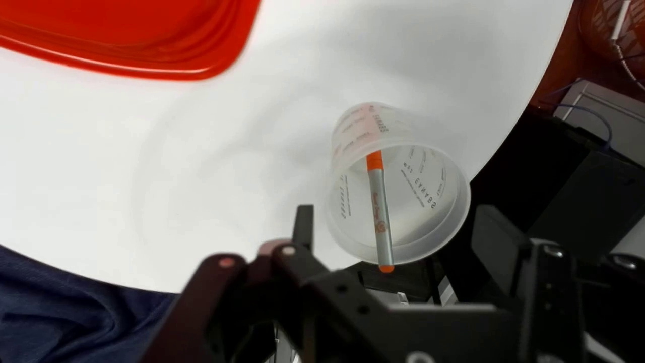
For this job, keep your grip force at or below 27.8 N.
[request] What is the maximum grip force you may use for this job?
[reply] The maximum grip force I may use is 27.8 N.
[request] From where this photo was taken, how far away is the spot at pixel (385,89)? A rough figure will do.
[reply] Roughly 0.31 meters from the viewpoint.
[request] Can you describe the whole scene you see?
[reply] A translucent plastic cup with an orange-and-silver pen in it is near the edge of a white table, between the dark fingers of my gripper. A shiny red object, like a tray or plate, is at the upper left. Dark blue fabric is at the lower left, and dark equipment and cables are beyond the table on the right.
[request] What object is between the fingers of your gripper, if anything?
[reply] A translucent plastic cup
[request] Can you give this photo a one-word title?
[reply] Tabletop
